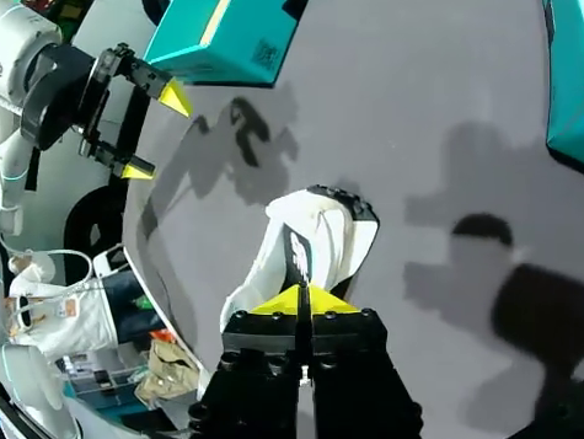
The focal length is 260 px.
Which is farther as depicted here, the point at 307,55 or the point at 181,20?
the point at 181,20

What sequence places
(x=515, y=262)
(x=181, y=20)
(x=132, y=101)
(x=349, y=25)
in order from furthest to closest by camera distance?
(x=132, y=101) > (x=181, y=20) > (x=349, y=25) > (x=515, y=262)

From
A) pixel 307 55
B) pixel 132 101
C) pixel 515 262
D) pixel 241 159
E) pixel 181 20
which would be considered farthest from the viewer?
pixel 132 101

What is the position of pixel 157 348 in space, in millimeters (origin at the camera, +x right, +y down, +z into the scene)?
(-963, 950, 1536)

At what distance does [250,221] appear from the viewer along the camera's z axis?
413 millimetres

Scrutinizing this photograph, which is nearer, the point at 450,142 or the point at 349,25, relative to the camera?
the point at 450,142

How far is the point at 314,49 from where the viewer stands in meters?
0.339

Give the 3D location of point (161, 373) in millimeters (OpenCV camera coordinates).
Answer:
(-975, 1174, 1530)

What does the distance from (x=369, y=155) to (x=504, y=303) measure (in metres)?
0.233

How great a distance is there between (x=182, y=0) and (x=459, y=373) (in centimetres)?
91.8

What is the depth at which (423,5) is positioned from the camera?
22.6 cm

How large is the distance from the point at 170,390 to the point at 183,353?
14.57 inches

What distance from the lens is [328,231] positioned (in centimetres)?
23.8

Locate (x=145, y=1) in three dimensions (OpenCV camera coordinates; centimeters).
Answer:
(-142.4, -196.1, 149.3)

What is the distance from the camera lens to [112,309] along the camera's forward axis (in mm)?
1151

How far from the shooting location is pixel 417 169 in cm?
25.7

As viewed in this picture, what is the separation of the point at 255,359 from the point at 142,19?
2.794 m

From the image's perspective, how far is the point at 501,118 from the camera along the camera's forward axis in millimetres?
192

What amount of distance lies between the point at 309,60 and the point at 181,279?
521 millimetres

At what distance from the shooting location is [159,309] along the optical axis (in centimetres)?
66.2

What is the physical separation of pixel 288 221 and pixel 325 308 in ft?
0.456

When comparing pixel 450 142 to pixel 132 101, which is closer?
pixel 450 142

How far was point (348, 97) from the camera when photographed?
12.07 inches
